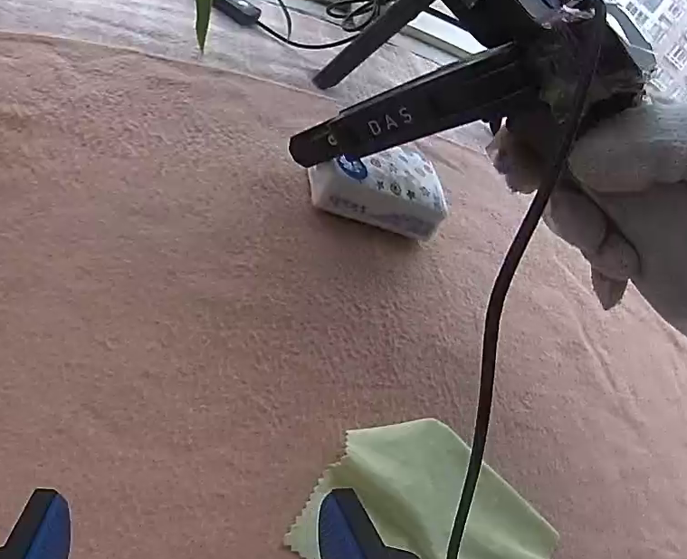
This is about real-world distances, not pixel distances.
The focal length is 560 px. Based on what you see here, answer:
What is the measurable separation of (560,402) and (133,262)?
0.812 feet

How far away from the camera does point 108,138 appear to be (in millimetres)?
264

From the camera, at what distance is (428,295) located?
0.988 feet

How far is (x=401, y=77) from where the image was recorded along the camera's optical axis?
1.511 feet

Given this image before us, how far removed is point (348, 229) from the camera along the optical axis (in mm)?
301

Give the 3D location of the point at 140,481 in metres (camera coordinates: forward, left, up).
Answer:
(0.175, 0.069, -0.070)

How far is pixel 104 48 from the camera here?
30.9 centimetres

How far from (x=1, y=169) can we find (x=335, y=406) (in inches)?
7.42

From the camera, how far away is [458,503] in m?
0.228

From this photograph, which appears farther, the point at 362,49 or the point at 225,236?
the point at 362,49

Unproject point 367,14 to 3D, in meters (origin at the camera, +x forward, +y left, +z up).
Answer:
(0.480, -0.035, 0.246)

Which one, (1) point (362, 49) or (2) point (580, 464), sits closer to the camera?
(2) point (580, 464)

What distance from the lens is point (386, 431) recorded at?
0.222m

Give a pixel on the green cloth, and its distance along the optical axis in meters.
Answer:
(442, 507), 0.221 meters

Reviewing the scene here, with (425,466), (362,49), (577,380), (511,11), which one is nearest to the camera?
(511,11)

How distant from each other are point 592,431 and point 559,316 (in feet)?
0.264

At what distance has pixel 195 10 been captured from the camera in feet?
1.284

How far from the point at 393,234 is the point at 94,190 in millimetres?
163
